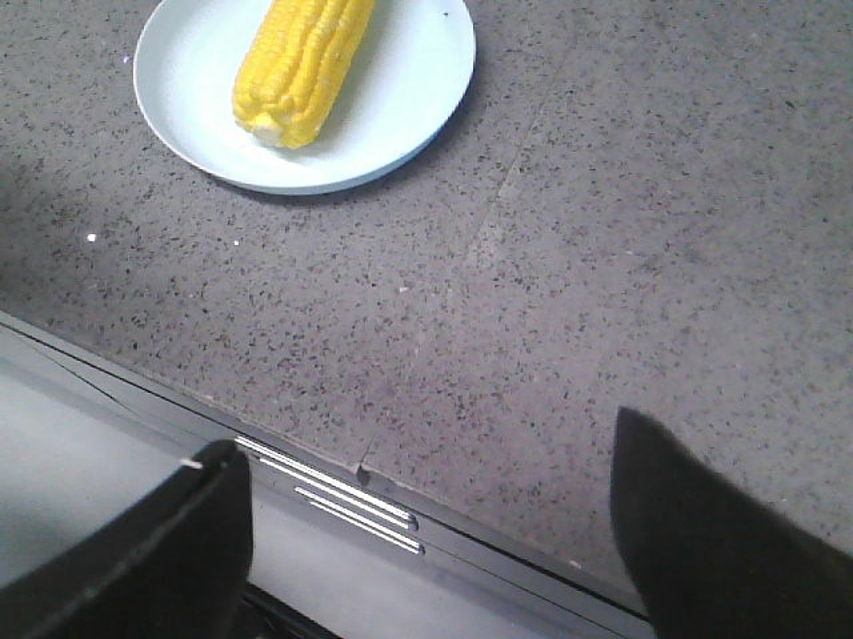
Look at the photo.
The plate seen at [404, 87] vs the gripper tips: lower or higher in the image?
higher

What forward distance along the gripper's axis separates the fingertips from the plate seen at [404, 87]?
28.8 cm

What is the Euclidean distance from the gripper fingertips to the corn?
25.7 cm

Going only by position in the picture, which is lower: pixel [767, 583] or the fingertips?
pixel [767, 583]

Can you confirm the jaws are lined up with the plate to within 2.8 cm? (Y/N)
N

